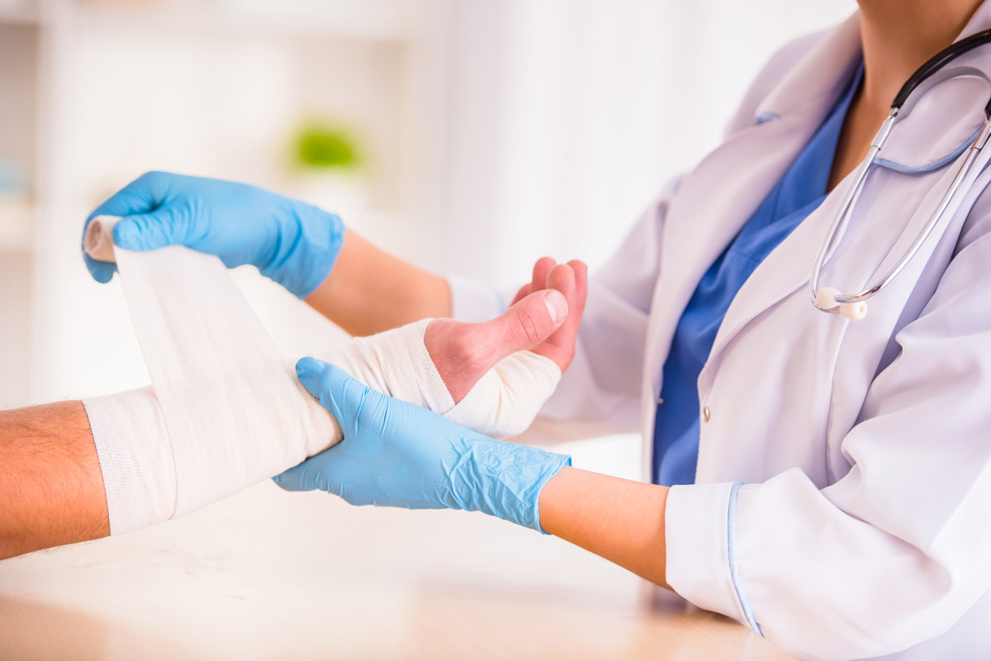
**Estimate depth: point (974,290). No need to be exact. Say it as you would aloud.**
sixty-seven centimetres

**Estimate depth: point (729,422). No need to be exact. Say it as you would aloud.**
seventy-seven centimetres

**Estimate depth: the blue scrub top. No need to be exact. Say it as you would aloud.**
eighty-seven centimetres

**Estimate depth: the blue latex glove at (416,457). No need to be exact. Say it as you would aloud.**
seventy-three centimetres

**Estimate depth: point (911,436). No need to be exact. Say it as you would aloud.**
sixty-six centimetres

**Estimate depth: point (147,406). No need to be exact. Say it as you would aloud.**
seventy-three centimetres

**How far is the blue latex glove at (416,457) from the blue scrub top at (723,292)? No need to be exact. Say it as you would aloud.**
twenty-eight centimetres

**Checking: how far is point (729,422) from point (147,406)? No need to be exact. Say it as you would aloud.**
thirty-eight centimetres

